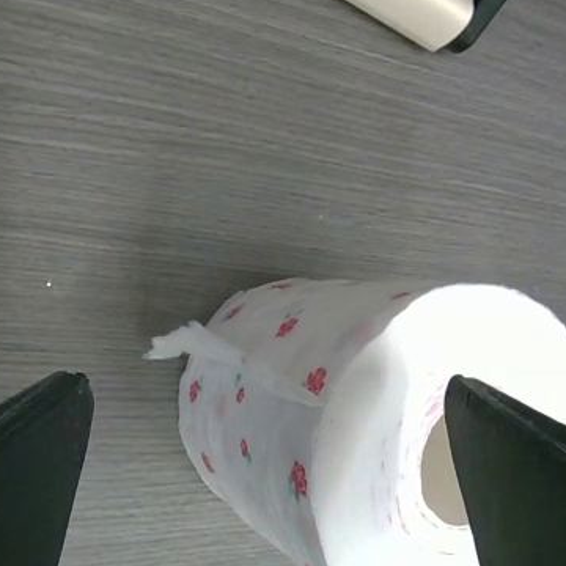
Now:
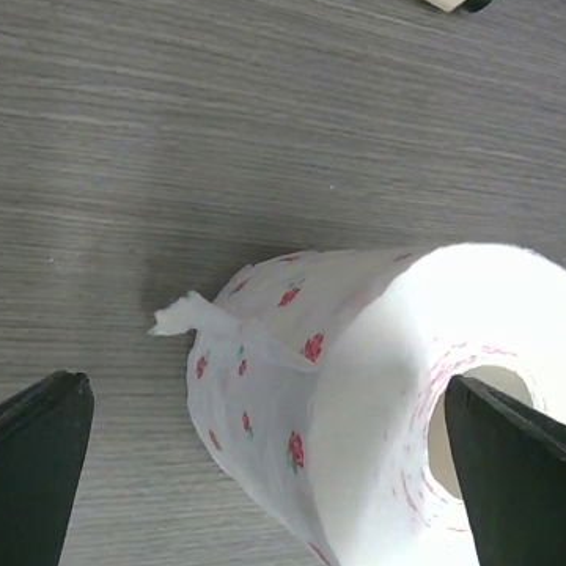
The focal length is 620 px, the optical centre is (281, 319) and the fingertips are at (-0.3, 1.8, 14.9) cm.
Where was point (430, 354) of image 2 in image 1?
[425, 388]
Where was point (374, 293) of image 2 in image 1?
[375, 330]
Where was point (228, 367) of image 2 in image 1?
[224, 393]
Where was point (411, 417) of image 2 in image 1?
[406, 448]
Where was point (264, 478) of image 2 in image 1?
[262, 503]
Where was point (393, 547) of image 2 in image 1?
out of view
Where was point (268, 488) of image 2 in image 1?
[265, 513]
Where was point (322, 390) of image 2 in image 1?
[326, 423]
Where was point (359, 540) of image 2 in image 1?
[357, 564]
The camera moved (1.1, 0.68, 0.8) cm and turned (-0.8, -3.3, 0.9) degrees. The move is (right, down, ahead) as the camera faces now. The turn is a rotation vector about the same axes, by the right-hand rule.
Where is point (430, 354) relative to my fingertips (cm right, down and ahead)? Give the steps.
Match in image 1: (425, 388)
Lens distortion: small
With the camera's turn undone = (425, 388) rotated by (0.8, 3.3, -0.9) degrees = (464, 378)
Parallax in x = 464 − 430 = 34 px
Pixels from centre = 464 − 281 = 183 px
Depth = (focal length × move right − pixels from centre × move ahead) / parallax = (620 × 1.1 − 183 × 0.8) / 34 = (682 − 146.4) / 34 = 535.6 / 34 = 15.8 cm
Right of the camera = (x − centre x) × depth / focal length = (430 − 281) × 15.8 / 620 = 3.8 cm
Down from the camera = (y − centre y) × depth / focal length = (354 − 319) × 15.8 / 620 = 0.9 cm
From the fingertips = (right, down, depth) − fingertips = (3.8, 0.9, 15.8) − (-0.3, 1.8, 14.9) = (4.1, -0.9, 0.9) cm
Would closing now pinch that exact spot? maybe
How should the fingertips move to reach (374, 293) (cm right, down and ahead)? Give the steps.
Match in image 1: (375, 330)
Lens distortion: small
With the camera's turn undone = (375, 330) rotated by (0.8, 3.3, -0.9) degrees = (412, 320)
Parallax in x = 412 − 374 = 38 px
Pixels from centre = 412 − 281 = 131 px
Depth = (focal length × move right − pixels from centre × move ahead) / parallax = (620 × 1.1 − 131 × 0.8) / 38 = (682 − 104.8) / 38 = 577.2 / 38 = 15.2 cm
Right of the camera = (x − centre x) × depth / focal length = (374 − 281) × 15.2 / 620 = 2.3 cm
Down from the camera = (y − centre y) × depth / focal length = (293 − 319) × 15.2 / 620 = -0.6 cm
From the fingertips = (right, down, depth) − fingertips = (2.3, -0.6, 15.2) − (-0.3, 1.8, 14.9) = (2.6, -2.4, 0.3) cm
Would closing now pinch that exact spot? no
